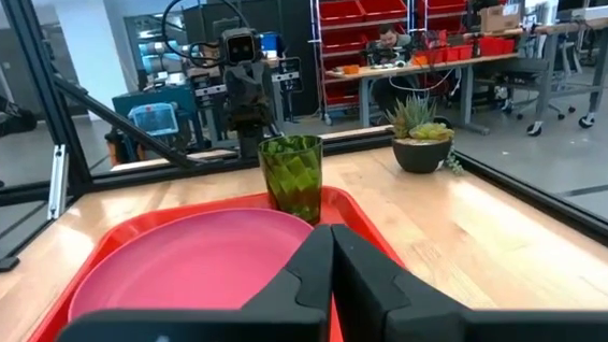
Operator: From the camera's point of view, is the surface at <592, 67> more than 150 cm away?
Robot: yes
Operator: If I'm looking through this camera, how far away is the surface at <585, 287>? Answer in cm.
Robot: 32.1 cm
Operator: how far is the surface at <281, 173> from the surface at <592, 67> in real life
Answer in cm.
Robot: 457.8 cm
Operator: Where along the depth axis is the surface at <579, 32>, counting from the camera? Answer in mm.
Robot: 3388 mm
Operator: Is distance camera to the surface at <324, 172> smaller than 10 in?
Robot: no
